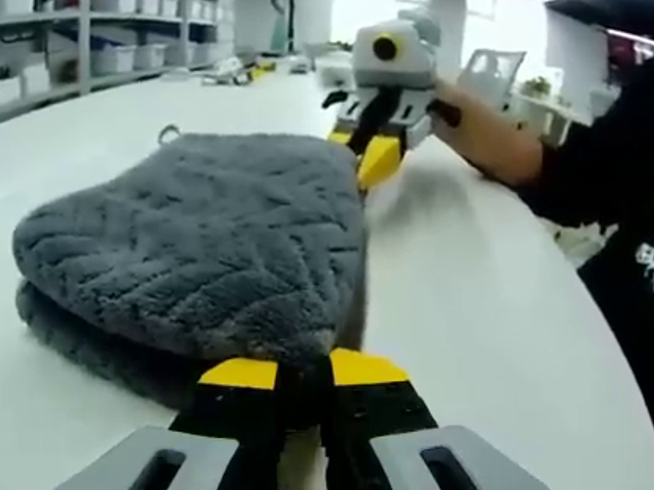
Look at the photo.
camera depth of point (446, 330) - 18 cm
distance from camera to point (93, 118) - 56 cm
lens-to-point (475, 415) distance - 13 cm
